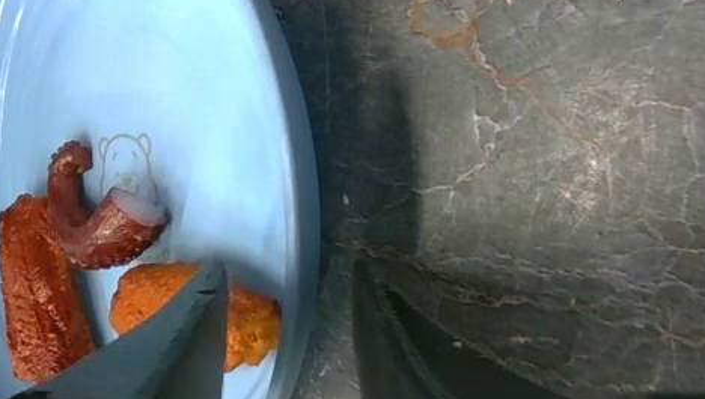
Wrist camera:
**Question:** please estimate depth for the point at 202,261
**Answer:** About 7.2 inches.

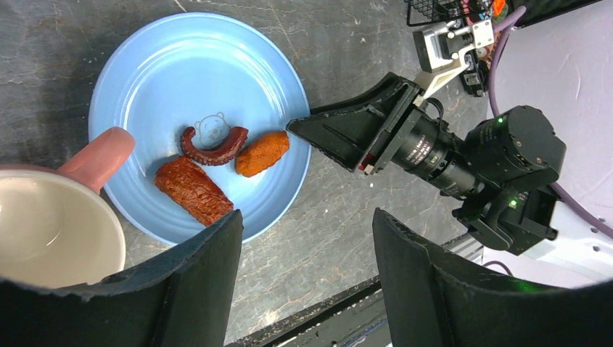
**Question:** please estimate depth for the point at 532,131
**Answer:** About 10.2 inches.

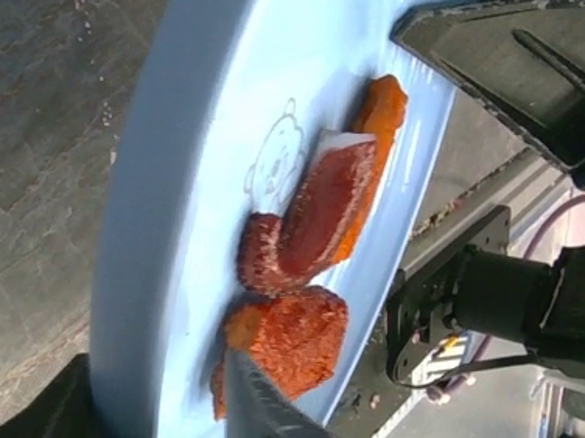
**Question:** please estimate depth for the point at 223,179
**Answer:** About 6.3 inches.

